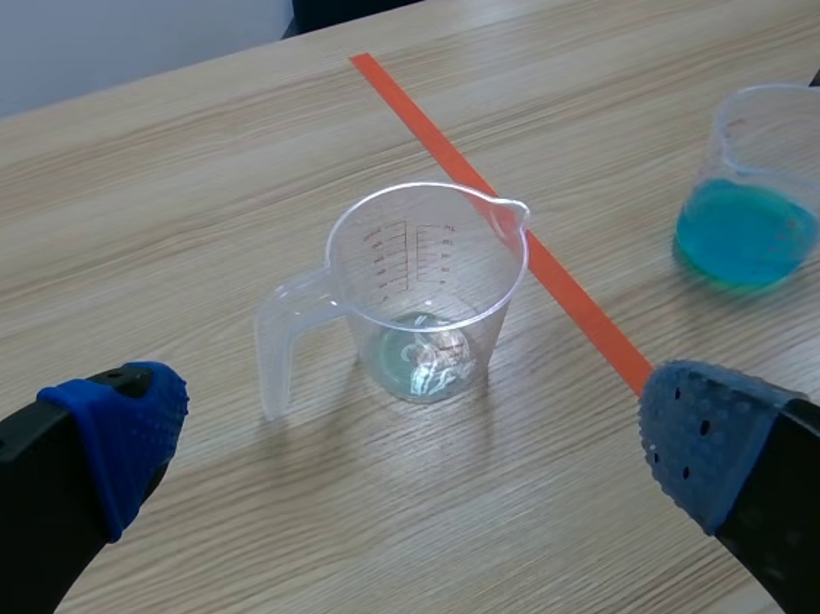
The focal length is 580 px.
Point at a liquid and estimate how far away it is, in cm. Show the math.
Pixel: (746, 234)
Endpoints: (722, 279), (767, 189)
Span in pixels = √((767 − 722)² + (279 − 189)²) = 101 px
True span ≈ 5.8 cm
Depth = focal length × true span ÷ span in pixels = 580 × 5.8 ÷ 101 = 33.3 cm
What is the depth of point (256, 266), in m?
0.39
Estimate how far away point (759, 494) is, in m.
0.08
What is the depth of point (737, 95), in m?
0.32
